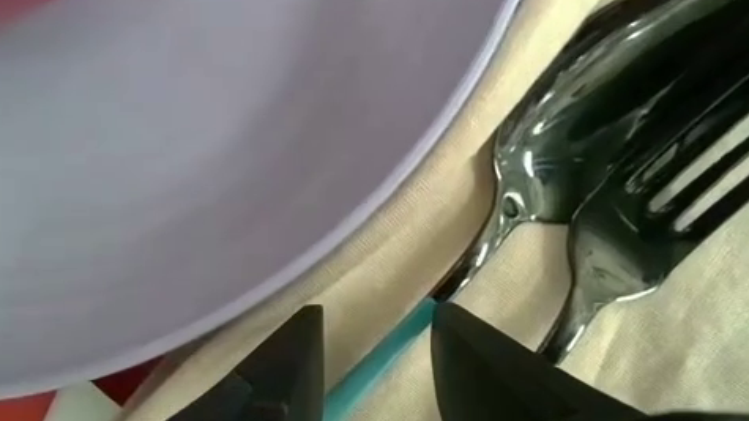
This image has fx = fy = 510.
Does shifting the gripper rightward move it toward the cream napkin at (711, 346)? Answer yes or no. Yes.
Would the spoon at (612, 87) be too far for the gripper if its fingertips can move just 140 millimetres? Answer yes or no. No.
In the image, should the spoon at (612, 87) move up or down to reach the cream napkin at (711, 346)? Down.
